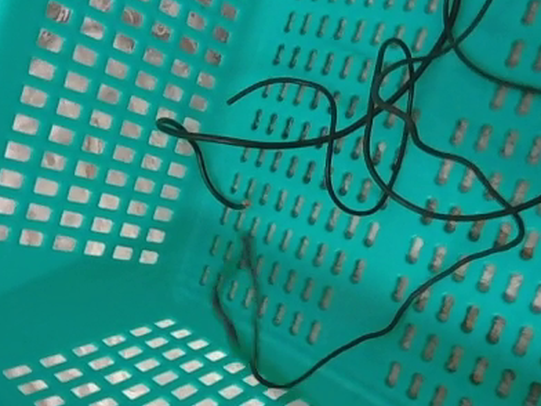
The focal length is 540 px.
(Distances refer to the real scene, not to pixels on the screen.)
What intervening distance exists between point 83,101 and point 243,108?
2.85 inches

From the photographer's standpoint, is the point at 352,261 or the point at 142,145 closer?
the point at 352,261

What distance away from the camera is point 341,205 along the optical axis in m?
0.216

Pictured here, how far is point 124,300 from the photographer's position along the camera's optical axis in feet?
0.776

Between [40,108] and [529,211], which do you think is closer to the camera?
[529,211]

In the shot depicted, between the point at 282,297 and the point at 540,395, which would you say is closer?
the point at 540,395

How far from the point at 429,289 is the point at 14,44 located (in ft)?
0.562

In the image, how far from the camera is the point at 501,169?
187mm

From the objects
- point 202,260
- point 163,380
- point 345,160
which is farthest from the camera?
point 202,260

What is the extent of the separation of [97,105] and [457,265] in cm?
15.1

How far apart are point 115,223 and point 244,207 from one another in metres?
0.057

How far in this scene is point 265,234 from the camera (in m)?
0.238

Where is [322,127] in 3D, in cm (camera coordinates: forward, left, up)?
(22.9, -2.2, 3.1)

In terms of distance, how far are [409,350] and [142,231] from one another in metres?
0.126

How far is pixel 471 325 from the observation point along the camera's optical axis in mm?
187

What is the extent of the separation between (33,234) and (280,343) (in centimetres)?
11.1

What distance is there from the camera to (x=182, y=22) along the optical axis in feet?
0.765

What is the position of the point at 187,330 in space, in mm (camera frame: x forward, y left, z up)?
(236, 37, -57)

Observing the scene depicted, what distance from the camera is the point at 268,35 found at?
25.1 centimetres

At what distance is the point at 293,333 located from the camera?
22.3cm

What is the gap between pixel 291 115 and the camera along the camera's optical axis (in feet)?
0.782

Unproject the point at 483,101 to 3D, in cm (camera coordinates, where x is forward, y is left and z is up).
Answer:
(19.3, -7.6, 3.6)

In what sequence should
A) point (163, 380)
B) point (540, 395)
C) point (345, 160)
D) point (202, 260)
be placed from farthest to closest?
point (202, 260) → point (345, 160) → point (163, 380) → point (540, 395)
